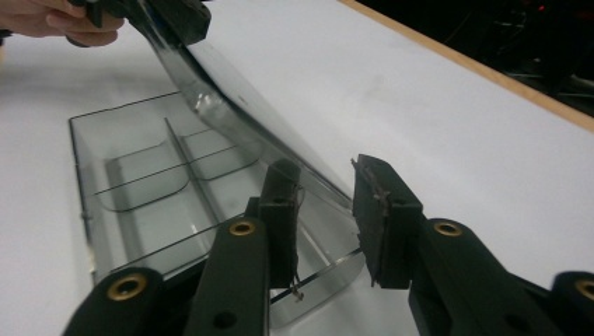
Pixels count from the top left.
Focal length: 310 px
I want to know how far point 289,217 is from the camera. [mm] Answer in JSON. Answer: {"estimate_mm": 77}
Depth to the open box at 142,184, please. [mm] Answer in JSON. Answer: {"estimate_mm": 222}
What's the camera depth reading for point 440,30, in mm? Answer in JSON. Answer: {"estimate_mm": 1327}
Camera-wise, point 587,108 or point 142,192, which is closer? Answer in JSON. Answer: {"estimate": "point 142,192"}
Which is nearer to us in this shot, point 498,30 or point 399,207? Answer in JSON. Answer: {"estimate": "point 399,207"}
Could you estimate how far point 484,31 is from the camera, in mm? Answer in JSON. Answer: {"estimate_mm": 1336}
